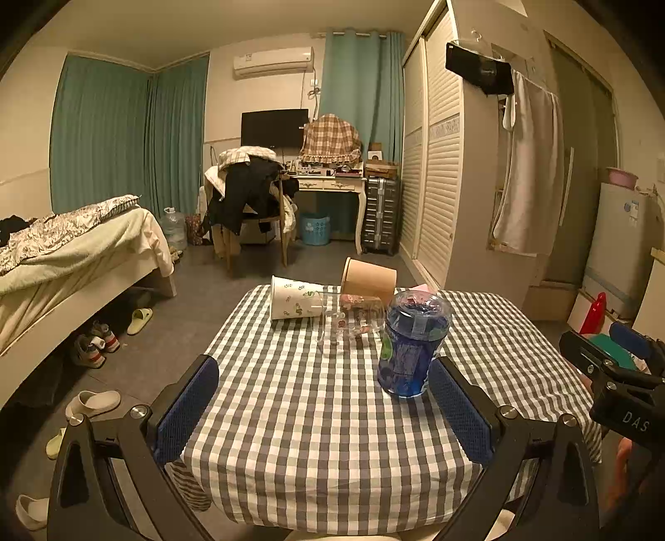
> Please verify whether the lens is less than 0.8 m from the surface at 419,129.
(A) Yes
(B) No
(B) No
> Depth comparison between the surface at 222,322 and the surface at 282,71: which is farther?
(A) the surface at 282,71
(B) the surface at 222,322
(A) the surface at 282,71
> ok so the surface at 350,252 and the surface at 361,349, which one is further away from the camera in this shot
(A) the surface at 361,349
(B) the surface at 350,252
(B) the surface at 350,252
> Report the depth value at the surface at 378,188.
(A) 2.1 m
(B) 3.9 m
(A) 2.1 m
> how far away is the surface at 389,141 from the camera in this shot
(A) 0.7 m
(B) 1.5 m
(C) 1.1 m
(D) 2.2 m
(D) 2.2 m
